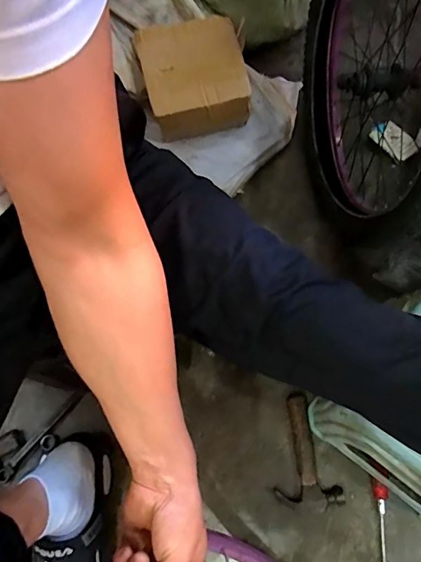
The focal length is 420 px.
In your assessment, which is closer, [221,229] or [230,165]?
[221,229]

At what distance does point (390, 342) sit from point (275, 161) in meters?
0.59

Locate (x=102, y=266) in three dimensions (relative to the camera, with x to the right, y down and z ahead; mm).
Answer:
(-76, -10, 322)

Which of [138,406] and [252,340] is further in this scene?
[252,340]

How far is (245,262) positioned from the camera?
38.0 cm

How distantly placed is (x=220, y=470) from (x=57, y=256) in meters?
0.50

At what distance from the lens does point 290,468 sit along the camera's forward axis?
65.0 centimetres

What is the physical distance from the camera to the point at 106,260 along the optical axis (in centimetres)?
32.1

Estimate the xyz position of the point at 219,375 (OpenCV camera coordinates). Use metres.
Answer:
(0.020, 0.167, 0.728)

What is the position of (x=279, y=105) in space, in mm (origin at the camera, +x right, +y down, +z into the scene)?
(143, -345, 830)

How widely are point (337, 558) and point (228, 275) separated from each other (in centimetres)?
49.7

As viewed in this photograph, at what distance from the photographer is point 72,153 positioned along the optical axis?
244mm

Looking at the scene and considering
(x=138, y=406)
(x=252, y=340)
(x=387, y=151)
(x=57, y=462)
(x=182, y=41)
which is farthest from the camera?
(x=387, y=151)

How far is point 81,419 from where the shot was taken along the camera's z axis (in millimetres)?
754

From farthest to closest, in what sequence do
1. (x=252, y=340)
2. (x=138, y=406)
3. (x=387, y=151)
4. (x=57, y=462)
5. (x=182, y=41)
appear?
(x=387, y=151), (x=182, y=41), (x=57, y=462), (x=252, y=340), (x=138, y=406)

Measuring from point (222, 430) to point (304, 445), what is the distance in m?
0.14

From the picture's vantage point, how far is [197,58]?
72.4cm

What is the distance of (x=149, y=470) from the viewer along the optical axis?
396mm

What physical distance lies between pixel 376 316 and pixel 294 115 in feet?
1.96

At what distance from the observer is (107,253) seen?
319mm

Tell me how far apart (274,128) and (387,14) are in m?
0.26

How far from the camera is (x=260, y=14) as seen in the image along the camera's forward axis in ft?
2.76

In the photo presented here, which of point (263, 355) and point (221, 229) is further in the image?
point (263, 355)
